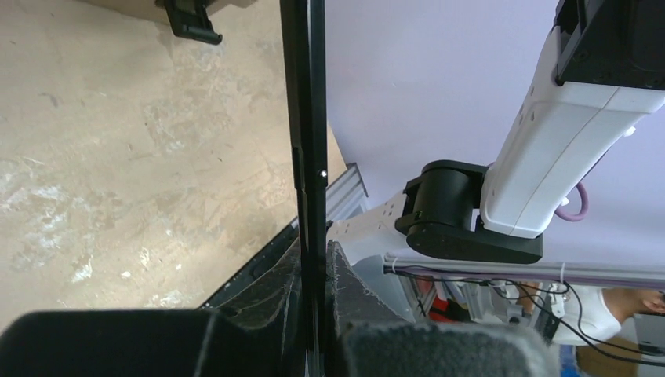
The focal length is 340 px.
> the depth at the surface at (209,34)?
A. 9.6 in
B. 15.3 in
B. 15.3 in
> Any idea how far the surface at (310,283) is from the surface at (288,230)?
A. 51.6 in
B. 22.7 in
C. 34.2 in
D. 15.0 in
B. 22.7 in
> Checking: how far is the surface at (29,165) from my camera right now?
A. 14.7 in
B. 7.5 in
A. 14.7 in
